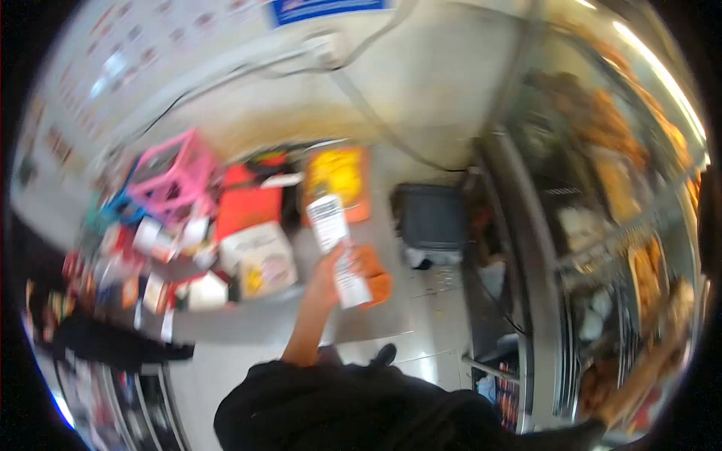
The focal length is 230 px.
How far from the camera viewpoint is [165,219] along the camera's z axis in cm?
68.9

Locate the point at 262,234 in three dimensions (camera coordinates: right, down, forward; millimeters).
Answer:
(-281, 33, 596)

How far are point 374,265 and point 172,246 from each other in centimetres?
78.3

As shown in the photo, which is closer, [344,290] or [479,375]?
[344,290]

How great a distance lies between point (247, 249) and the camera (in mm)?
603

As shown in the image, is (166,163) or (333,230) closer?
(333,230)

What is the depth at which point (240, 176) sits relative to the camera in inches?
28.85

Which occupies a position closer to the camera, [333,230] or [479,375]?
[333,230]

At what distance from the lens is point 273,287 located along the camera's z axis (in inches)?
26.02

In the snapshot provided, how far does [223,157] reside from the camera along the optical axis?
729mm

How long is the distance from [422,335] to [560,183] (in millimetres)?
1190

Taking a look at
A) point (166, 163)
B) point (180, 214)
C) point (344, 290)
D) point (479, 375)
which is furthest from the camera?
point (479, 375)

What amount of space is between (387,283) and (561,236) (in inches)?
20.64

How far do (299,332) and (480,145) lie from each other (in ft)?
2.787

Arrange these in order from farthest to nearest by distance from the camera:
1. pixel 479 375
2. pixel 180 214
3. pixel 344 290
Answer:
1. pixel 479 375
2. pixel 180 214
3. pixel 344 290

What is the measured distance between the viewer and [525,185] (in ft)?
1.886

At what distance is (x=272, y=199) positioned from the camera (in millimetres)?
702

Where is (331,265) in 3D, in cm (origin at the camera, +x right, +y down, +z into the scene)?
(-5.2, 6.9, 36.7)

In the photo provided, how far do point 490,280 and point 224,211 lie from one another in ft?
4.273

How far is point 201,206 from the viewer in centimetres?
70.4

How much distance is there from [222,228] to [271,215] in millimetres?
190

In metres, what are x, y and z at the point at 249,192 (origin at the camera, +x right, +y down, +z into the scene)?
(-0.386, -0.100, 0.711)

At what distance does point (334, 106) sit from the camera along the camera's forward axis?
0.710 meters
